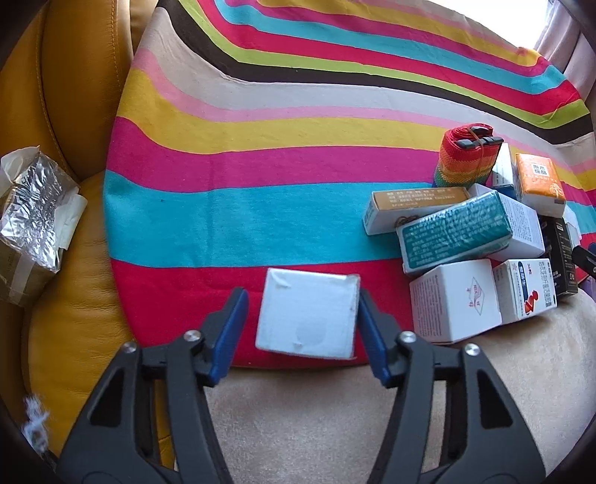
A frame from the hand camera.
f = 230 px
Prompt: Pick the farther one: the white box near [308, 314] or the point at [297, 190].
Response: The point at [297, 190].

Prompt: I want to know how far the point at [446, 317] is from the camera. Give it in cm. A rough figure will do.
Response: Around 9 cm.

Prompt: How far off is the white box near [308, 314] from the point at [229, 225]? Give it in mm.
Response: Around 91 mm.

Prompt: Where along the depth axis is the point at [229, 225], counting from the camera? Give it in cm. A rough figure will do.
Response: Around 16 cm.

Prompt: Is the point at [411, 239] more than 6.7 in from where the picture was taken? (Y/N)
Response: N.

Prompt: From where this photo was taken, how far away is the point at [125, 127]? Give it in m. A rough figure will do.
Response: Around 0.13 m.

